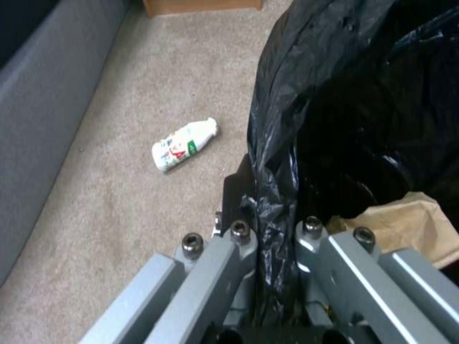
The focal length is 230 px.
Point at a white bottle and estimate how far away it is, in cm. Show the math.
Position in the image: (189, 140)
Opposite edges: (154, 160), (216, 124)
Apparent span = √((216 − 154)² + (160 − 124)²) = 72 px
True span ≈ 14.6 cm
Distance from the camera = focal length × true span / apparent span = 230 × 14.6 / 72 = 46.6 cm
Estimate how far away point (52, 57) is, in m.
0.536
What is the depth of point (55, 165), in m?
0.569
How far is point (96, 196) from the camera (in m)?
0.534
